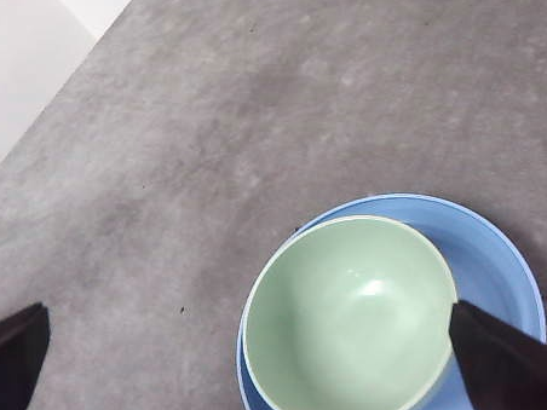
Based on this photo, what's the distance between the bowl at x=349, y=322 and the plate at x=493, y=261? 4.0 inches
Is the plate at x=493, y=261 farther from the camera than point x=262, y=109, or is it the other way around? Point x=262, y=109
distance camera point x=7, y=403 4.1 inches
Say the depth of point x=74, y=41. 55.5 inches
I want to know how far point x=239, y=271 is from the camera. 18.2 inches
I'd like the distance from the camera to the bowl at x=349, y=322. 15.0 inches
What distance separates point x=224, y=120 from the camera? 23.4 inches
How far is point x=49, y=381 from me, looking through this camera? 19.6 inches
